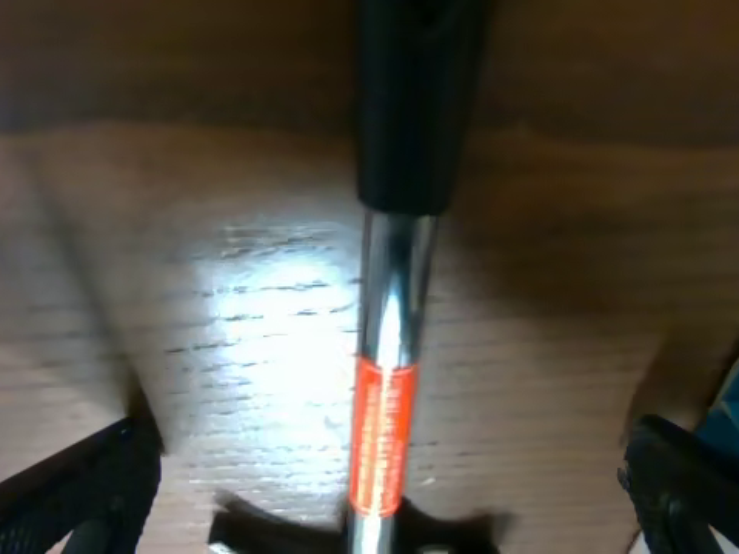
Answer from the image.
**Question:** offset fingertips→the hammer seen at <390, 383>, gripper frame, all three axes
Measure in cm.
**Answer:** 0.2 centimetres right, 2.3 centimetres up, 0.7 centimetres back.

